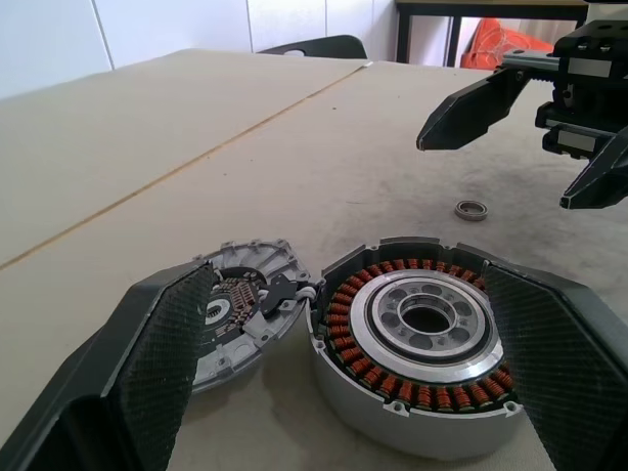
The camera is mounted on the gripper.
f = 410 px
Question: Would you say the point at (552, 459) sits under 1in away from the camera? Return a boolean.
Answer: false

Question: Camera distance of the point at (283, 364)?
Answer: approx. 6.5in

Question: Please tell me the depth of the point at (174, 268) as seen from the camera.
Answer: approx. 3.5in

